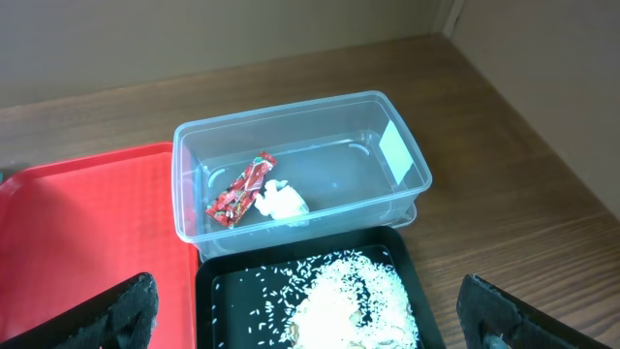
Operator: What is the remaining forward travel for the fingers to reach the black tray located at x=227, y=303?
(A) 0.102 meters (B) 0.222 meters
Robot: B
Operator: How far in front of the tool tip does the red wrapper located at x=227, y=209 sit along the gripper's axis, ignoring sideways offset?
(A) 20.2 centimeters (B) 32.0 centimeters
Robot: B
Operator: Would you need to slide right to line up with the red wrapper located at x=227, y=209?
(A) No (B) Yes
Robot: A
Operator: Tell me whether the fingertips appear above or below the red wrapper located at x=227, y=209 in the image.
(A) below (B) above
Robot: A
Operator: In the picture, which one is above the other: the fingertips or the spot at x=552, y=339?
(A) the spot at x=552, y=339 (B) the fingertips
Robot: B
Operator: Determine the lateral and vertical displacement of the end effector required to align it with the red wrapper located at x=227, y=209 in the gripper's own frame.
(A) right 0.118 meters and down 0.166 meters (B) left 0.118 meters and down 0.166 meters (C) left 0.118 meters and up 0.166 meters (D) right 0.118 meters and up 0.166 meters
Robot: B
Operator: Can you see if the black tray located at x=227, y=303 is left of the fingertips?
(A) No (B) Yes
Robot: B
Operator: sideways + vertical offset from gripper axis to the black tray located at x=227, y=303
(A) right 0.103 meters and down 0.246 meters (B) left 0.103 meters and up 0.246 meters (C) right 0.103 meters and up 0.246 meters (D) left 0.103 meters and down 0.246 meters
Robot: D
